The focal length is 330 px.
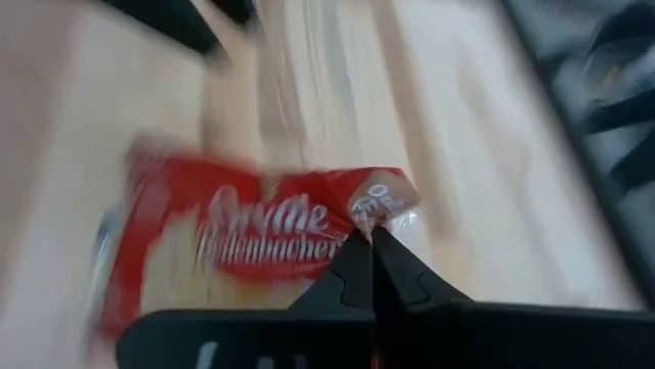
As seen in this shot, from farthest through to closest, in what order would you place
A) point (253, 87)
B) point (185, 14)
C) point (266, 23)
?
1. point (266, 23)
2. point (253, 87)
3. point (185, 14)

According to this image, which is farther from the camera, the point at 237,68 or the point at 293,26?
the point at 293,26

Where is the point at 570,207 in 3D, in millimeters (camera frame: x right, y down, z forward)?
(228, 20, 313)

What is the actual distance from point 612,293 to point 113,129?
41.2 centimetres

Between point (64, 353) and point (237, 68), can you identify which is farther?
point (237, 68)

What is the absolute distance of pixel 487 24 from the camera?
407mm

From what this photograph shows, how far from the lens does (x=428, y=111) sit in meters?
0.308

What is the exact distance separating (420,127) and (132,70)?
0.232 m

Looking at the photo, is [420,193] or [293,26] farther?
[293,26]

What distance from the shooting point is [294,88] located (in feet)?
0.888

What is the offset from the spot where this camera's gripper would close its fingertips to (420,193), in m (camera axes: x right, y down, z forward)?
(0.060, -0.013, 0.156)

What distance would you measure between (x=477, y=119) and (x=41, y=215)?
346mm

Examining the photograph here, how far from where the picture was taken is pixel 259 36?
0.283 m

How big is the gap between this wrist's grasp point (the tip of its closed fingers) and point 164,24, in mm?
113

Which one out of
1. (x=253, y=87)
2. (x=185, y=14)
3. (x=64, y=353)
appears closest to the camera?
(x=185, y=14)

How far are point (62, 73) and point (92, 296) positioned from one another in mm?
150

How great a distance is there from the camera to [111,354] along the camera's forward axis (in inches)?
1.36

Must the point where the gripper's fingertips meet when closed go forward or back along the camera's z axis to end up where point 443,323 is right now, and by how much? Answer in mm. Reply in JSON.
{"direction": "back", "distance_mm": 61}

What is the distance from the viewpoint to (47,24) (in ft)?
0.749

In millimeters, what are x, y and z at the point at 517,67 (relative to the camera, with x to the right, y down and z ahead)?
(219, -141, 388)

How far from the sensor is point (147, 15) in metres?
0.125

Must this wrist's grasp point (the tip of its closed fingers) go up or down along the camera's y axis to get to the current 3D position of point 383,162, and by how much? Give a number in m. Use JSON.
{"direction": "up", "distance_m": 0.038}

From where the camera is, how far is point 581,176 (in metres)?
0.339

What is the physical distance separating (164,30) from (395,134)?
196mm

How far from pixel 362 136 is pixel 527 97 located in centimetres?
22.4

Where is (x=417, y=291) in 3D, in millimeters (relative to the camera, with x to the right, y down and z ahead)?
(17, 21, 65)

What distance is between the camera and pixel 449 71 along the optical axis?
344mm
